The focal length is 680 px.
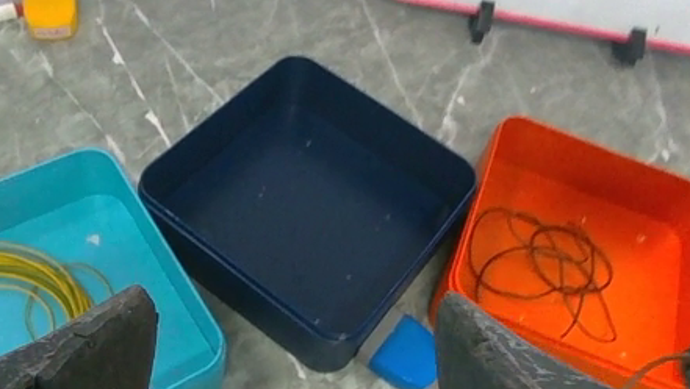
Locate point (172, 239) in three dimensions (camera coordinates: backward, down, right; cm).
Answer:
(-45.2, 3.1, -11.6)

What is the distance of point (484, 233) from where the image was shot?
539mm

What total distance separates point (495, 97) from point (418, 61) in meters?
0.079

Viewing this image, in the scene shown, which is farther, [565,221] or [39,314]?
[565,221]

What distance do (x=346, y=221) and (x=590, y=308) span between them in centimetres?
19.7

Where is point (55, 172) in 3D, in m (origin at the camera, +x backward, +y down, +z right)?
(-0.453, -0.015, -0.197)

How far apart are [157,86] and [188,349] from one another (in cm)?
24.0

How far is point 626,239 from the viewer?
0.561m

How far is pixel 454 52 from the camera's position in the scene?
0.662m

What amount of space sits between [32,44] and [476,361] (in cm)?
57.2

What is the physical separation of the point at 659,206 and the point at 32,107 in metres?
0.520

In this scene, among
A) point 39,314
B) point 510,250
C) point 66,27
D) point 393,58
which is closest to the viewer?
point 39,314

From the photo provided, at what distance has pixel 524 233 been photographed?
1.794 ft

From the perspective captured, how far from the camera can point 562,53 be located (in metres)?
0.688

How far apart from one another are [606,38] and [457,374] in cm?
63.3

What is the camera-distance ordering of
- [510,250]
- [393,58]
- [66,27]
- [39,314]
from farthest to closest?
[393,58]
[66,27]
[510,250]
[39,314]

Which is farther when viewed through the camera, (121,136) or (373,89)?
(373,89)

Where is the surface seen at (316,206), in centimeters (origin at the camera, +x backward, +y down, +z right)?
(-52.8, 1.0, -2.2)

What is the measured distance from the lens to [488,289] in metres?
0.509

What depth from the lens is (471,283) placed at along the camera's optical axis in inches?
20.02

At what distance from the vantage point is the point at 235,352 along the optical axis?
45.0 centimetres

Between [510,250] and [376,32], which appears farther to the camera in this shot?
[376,32]

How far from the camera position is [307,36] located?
63.9cm
